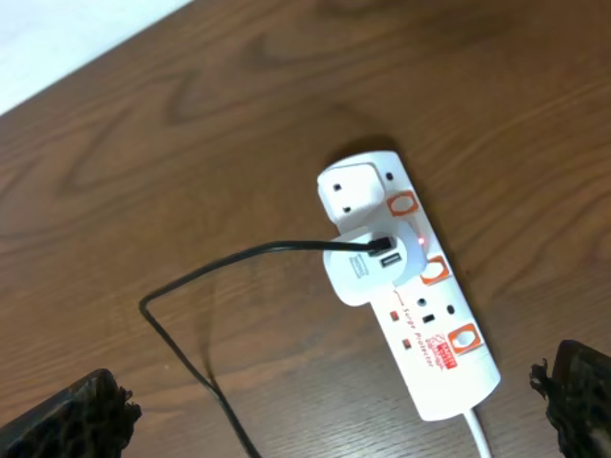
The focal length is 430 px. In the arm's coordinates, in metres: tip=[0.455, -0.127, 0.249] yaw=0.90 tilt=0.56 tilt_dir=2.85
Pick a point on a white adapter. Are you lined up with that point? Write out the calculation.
White adapter: pixel (410, 288)
Spot straight below the gripper: (391, 308)
Gap right in the picture ≈ 0.014 m
Gap up in the picture ≈ 0.015 m
Picture right, in the arm's axes = (cos(yaw), sin(yaw)) = (cos(0.90), sin(0.90)) = (0.622, 0.783)
Picture up, in the arm's axes = (-sin(yaw), cos(yaw)) = (-0.783, 0.622)
Move = gap right * picture right + gap up * picture up = 0.014 * (0.622, 0.783) + 0.015 * (-0.783, 0.622) = (-0.003, 0.020) m
New position = tip + move = (0.455, -0.127) + (-0.003, 0.020) = (0.452, -0.107) m
Length of the move = sqrt((-0.003)^2 + 0.020^2) = 0.02022 m
Lined up (within 0.02 m)? 0.02022 >= 0.02, so no
